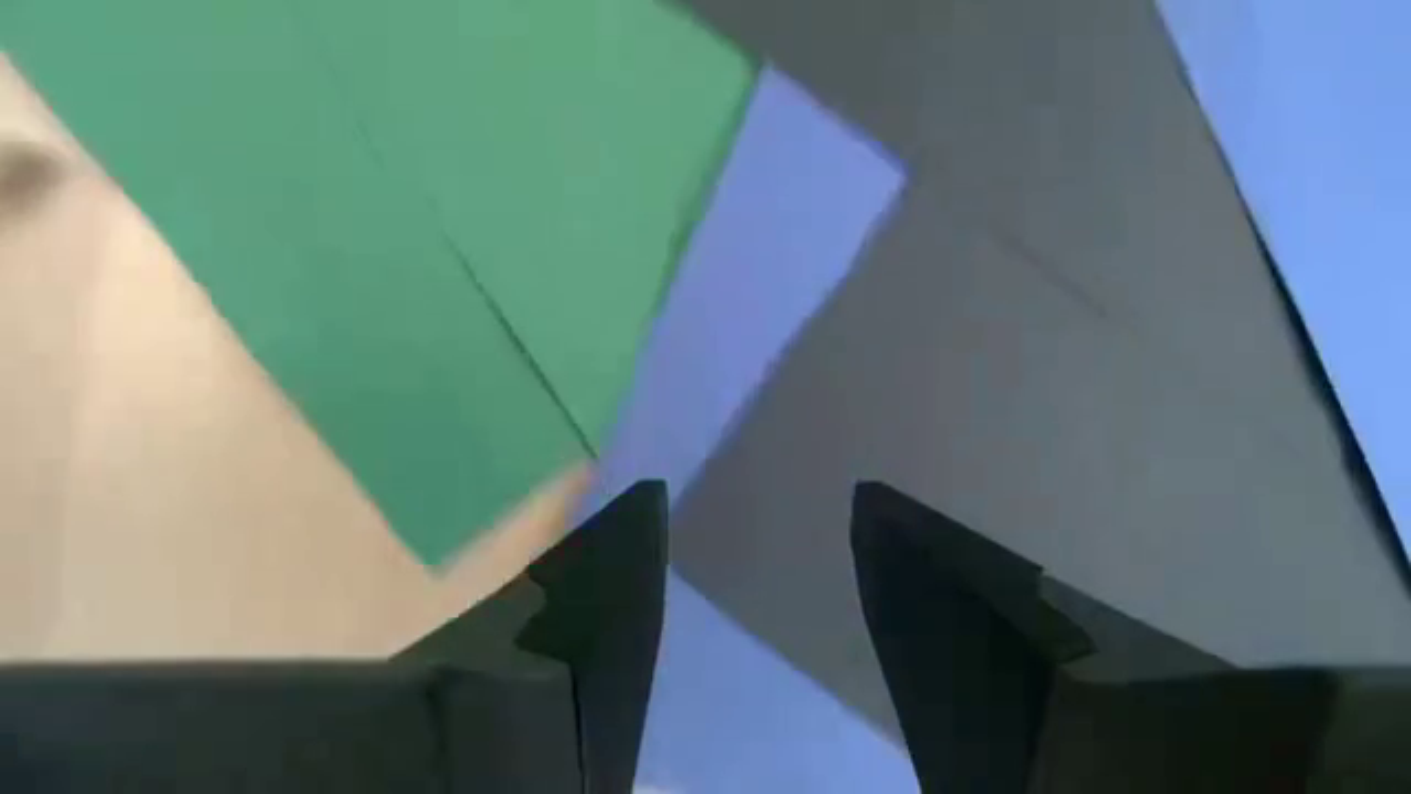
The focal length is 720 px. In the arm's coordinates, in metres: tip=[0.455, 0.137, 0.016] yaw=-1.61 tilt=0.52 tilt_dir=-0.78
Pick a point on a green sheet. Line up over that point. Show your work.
Green sheet: at (325, 208)
Going straight down, the gripper lands at: (695, 495)
Offset right in the image: about -0.066 m
Offset up in the image: about 0.049 m
Image right, in the arm's axes = (cos(yaw), sin(yaw)) = (cos(-1.61), sin(-1.61)) = (-0.039, -0.999)
Image up, in the arm's axes = (-sin(yaw), cos(yaw)) = (0.999, -0.039)
Move = offset right * image right + offset up * image up = -0.066 * (-0.039, -0.999) + 0.049 * (0.999, -0.039) = (0.052, 0.064) m
Target = tip + move = (0.455, 0.137) + (0.052, 0.064) = (0.507, 0.201) m
Distance to move = sqrt(0.052^2 + 0.064^2) = 0.082 m
Lined up already (within 0.02 m)? 0.082 >= 0.02, so no
